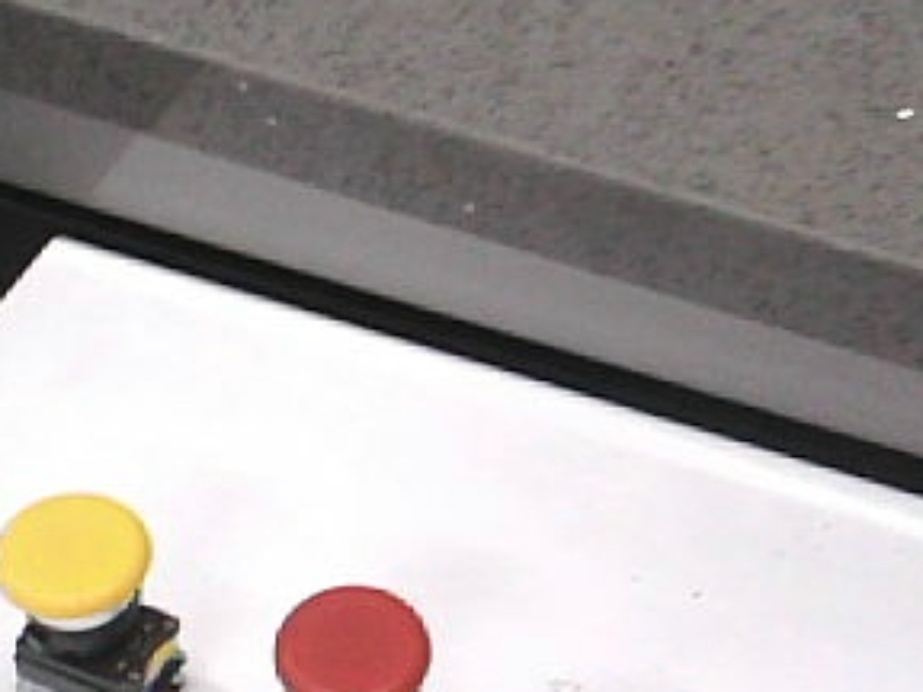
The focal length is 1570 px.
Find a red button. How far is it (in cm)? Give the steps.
Position in the image: (350, 642)
Opposite edges: (277, 653), (431, 653)
Size in pixels = 431 - 277 = 154 px
Physical size: about 3.7 cm
Distance = focal length * physical size / size in pixels = 1570 * 3.7 / 154 = 37.7 cm
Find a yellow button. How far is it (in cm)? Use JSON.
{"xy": [75, 555], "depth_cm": 39.5}
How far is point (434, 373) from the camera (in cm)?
54.8
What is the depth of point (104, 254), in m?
0.570
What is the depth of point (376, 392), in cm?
54.0
